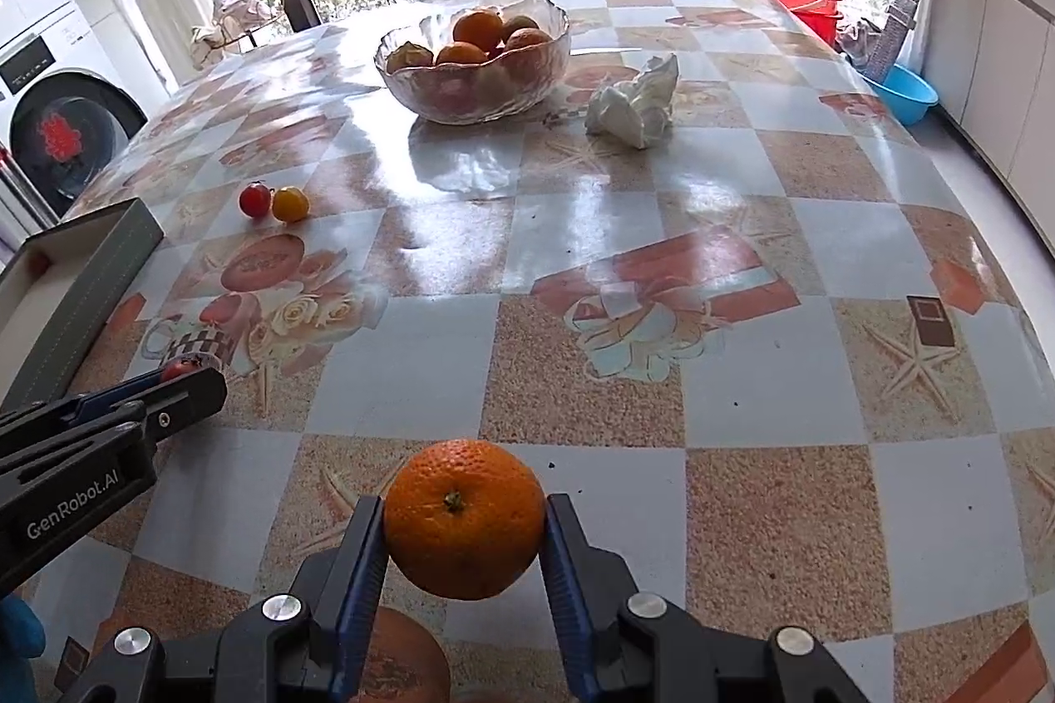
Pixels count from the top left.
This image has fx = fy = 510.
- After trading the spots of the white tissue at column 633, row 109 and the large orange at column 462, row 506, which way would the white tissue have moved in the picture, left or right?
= left
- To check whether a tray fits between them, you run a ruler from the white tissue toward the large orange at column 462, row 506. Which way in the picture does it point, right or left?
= left
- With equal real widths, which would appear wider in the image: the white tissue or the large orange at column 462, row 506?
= the large orange
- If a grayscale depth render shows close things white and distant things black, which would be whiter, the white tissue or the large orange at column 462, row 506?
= the large orange
